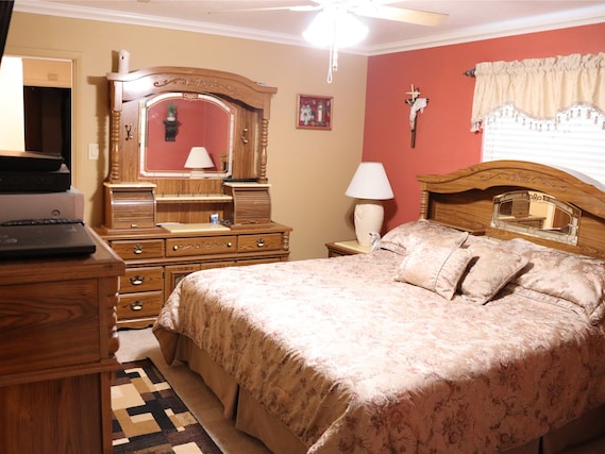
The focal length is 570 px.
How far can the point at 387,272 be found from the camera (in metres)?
3.66

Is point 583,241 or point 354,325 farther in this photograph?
point 583,241

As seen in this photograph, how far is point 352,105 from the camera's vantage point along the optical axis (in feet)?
17.4

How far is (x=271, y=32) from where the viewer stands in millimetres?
4642

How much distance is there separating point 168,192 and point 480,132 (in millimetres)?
2473

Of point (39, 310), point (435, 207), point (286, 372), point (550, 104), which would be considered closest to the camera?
point (39, 310)

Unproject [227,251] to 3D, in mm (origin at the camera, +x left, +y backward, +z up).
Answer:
(594, -4458, -192)

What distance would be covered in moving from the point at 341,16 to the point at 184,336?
209cm

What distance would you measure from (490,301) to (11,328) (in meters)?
2.59

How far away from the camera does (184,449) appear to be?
2655 millimetres

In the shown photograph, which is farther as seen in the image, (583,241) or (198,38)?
(198,38)

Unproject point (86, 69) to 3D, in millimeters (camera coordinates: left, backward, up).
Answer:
(1581, -4137, 1152)

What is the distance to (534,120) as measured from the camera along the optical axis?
3.83 meters

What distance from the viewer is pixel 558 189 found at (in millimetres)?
3467

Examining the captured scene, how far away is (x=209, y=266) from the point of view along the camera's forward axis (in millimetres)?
4390

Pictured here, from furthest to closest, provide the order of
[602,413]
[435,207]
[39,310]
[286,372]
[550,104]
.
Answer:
[435,207], [550,104], [602,413], [286,372], [39,310]

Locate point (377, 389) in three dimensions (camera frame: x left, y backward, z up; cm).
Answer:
(-27, -204, -58)

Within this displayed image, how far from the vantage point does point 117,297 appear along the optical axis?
1198 millimetres

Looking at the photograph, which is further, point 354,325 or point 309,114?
point 309,114

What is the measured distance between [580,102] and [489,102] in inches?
27.8

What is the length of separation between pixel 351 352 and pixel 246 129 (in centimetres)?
292

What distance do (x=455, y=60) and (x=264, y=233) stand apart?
2017 mm

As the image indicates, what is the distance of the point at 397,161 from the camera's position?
504 centimetres
